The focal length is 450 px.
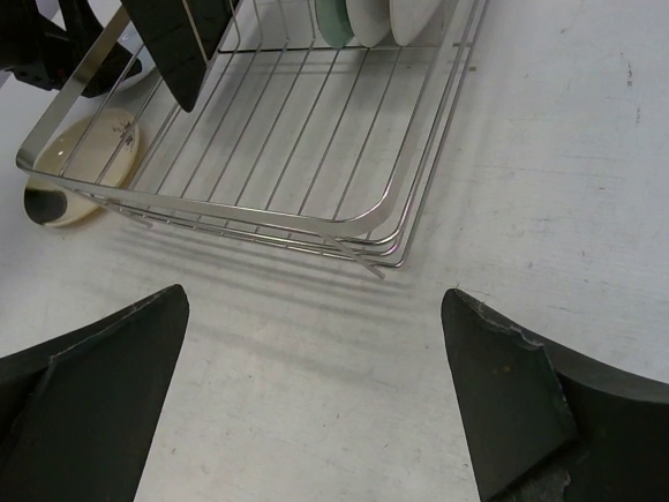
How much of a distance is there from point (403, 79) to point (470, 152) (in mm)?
104

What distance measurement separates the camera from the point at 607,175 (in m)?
0.289

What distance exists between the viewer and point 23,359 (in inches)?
3.35

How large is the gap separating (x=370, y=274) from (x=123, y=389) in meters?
0.227

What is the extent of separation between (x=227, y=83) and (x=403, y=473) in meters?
0.407

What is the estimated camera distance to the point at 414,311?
0.294 m

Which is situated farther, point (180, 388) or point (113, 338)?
point (180, 388)

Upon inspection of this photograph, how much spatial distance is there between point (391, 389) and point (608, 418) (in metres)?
0.221

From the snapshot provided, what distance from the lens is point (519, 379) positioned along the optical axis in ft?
0.302

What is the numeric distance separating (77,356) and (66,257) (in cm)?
41.6

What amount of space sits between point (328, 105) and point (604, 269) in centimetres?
26.2

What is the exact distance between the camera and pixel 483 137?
13.21 inches

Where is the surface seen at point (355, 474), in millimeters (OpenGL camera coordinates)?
(12, -130, -261)

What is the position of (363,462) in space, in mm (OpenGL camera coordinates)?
(17, -123, -263)

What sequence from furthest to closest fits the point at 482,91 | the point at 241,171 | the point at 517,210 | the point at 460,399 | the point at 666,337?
the point at 241,171, the point at 482,91, the point at 517,210, the point at 666,337, the point at 460,399

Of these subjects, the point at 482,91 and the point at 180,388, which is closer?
the point at 180,388

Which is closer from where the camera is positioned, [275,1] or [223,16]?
[223,16]

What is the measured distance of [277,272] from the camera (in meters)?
0.346

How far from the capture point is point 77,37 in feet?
1.293

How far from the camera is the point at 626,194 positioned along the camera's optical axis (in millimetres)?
280

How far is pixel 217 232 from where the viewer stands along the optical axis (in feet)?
1.260

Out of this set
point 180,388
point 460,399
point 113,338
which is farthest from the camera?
point 180,388

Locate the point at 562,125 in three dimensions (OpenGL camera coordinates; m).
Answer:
(0.161, 0.089, -0.317)
